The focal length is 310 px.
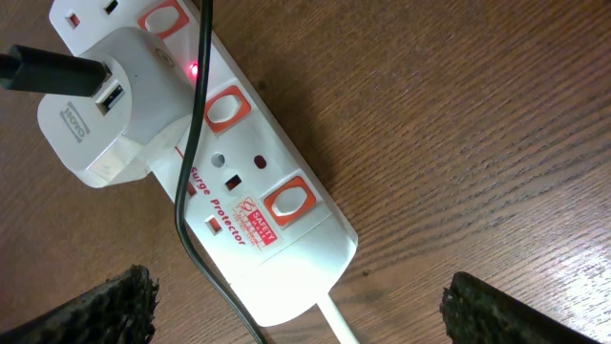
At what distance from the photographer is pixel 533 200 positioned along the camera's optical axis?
149 mm

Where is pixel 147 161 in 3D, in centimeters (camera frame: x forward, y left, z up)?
(15.2, 7.6, 0.4)

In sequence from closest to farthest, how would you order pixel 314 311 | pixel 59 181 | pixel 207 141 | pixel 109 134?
pixel 109 134, pixel 207 141, pixel 314 311, pixel 59 181

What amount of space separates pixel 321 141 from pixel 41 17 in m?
0.215

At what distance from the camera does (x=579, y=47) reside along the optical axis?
13.8 centimetres

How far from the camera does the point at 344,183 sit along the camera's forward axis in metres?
0.170

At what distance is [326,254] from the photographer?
151 millimetres

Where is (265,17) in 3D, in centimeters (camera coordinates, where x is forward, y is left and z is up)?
(17.2, 2.1, 8.5)

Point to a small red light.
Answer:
(195, 70)

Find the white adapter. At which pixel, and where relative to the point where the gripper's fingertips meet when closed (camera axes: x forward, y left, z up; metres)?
[105,105], offset (0.035, 0.083, 0.063)

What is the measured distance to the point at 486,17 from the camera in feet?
0.478

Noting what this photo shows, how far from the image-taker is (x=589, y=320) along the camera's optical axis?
0.485 feet

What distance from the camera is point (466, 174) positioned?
0.155 metres

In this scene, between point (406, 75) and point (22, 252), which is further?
point (22, 252)

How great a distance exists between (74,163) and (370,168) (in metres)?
0.140

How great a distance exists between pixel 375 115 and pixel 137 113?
11.2 cm

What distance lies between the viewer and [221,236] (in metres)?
0.161

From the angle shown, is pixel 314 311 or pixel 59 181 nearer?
pixel 314 311

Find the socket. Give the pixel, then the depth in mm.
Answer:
(248,182), 155 mm
